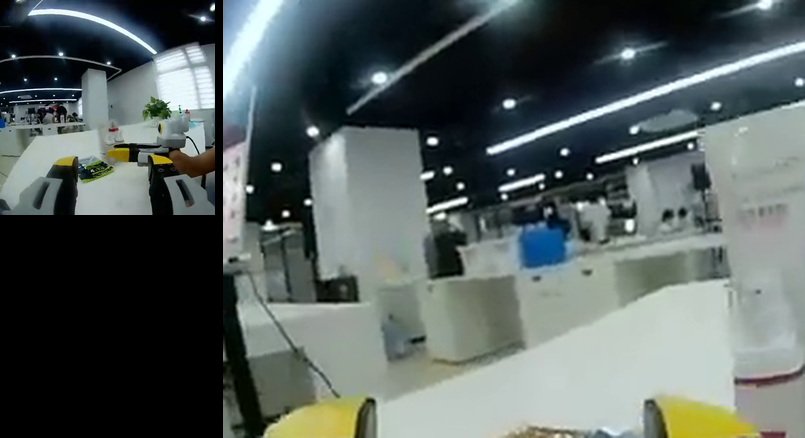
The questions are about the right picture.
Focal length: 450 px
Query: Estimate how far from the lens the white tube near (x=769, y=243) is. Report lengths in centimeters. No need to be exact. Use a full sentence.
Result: The picture puts the white tube near (x=769, y=243) at a depth of 18cm.
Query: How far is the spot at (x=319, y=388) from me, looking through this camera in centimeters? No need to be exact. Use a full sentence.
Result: By my estimate, the spot at (x=319, y=388) is 171cm from the camera.
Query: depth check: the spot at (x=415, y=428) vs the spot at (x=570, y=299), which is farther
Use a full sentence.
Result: As for the spot at (x=415, y=428) and the spot at (x=570, y=299), the farther away is the spot at (x=570, y=299).
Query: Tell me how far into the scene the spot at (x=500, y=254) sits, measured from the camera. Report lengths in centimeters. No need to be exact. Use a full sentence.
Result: By my estimate, the spot at (x=500, y=254) is 319cm from the camera.
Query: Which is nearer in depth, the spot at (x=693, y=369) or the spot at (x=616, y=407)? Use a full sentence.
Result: Of the spot at (x=693, y=369) and the spot at (x=616, y=407), the one in front from the camera's view is the spot at (x=616, y=407).
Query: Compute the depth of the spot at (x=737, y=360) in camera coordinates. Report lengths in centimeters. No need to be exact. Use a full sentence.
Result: Along the camera's viewing axis, the spot at (x=737, y=360) is 15cm out.
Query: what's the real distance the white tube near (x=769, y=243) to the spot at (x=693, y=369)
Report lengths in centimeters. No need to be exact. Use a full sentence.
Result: The distance of the white tube near (x=769, y=243) from the spot at (x=693, y=369) is about 29cm.
